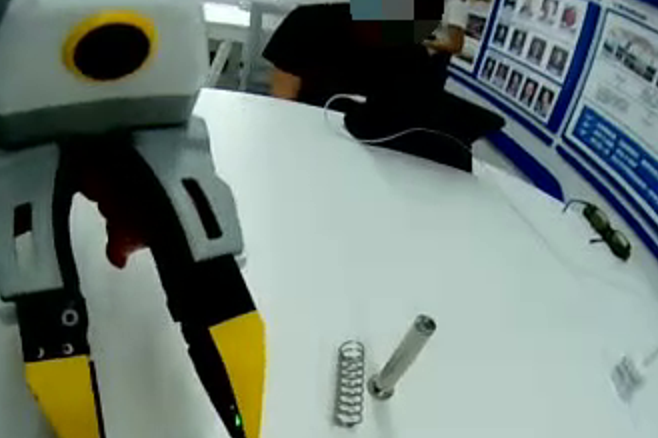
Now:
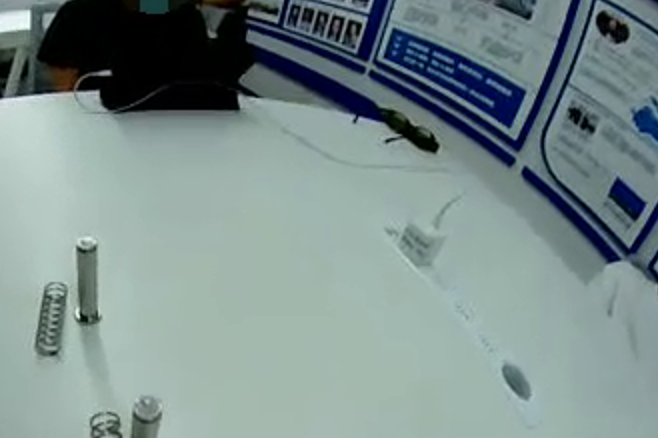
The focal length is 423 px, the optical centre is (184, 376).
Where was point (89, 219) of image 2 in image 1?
[366, 265]
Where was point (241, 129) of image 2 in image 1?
[474, 195]
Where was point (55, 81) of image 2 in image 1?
[274, 84]
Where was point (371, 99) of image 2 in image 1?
[554, 175]
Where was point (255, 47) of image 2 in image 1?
[450, 94]
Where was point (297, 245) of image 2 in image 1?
[541, 353]
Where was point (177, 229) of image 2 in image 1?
[448, 305]
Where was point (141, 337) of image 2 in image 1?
[427, 427]
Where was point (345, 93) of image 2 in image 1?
[530, 162]
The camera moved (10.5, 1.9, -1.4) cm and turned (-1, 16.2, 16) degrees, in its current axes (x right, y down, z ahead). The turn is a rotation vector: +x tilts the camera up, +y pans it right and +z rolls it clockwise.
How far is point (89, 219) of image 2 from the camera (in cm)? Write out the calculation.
In image 1: (366, 265)
Lens distortion: too large to triangulate
Estimated depth ≈ 33.5 cm
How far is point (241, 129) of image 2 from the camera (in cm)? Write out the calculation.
In image 1: (474, 195)
Lens distortion: too large to triangulate
Estimated depth ≈ 54.3 cm
